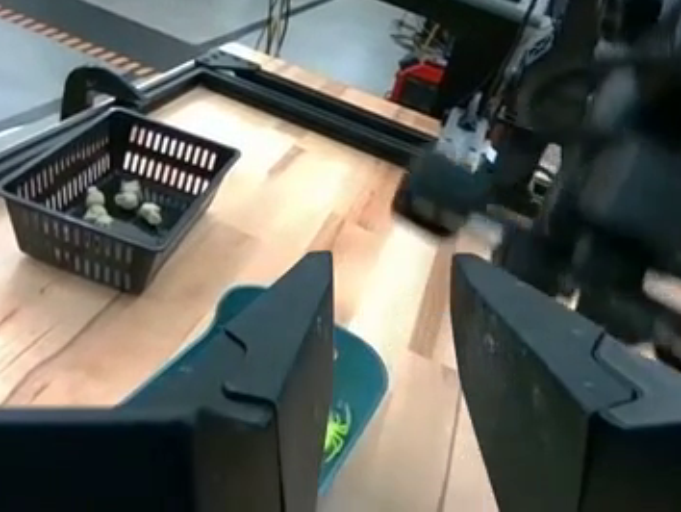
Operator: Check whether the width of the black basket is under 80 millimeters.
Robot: No.
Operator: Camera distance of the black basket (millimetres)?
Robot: Depth: 510 millimeters.
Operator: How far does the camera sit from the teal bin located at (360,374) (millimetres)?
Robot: Roughly 337 millimeters from the viewpoint.
